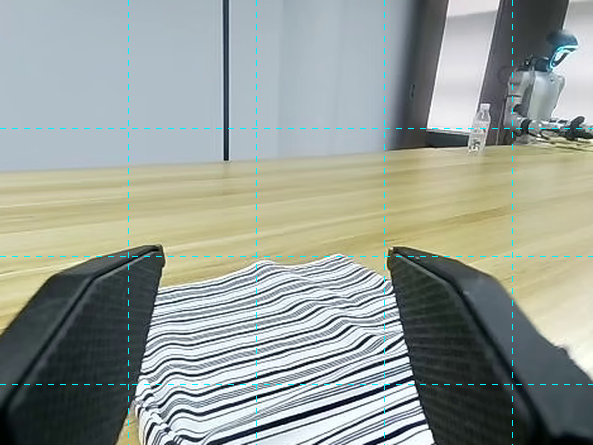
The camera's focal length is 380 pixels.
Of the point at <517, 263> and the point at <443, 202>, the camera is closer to the point at <517, 263>.
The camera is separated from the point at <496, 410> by 5.3 centimetres.
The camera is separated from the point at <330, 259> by 45.5 centimetres.
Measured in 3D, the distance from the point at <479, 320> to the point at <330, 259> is 39.6 centimetres.
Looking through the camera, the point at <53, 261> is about 40.1 centimetres away.
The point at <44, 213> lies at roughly 53.4 centimetres from the camera.
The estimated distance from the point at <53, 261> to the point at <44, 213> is 17.2 centimetres.
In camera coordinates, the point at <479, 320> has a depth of 6.1 centimetres.
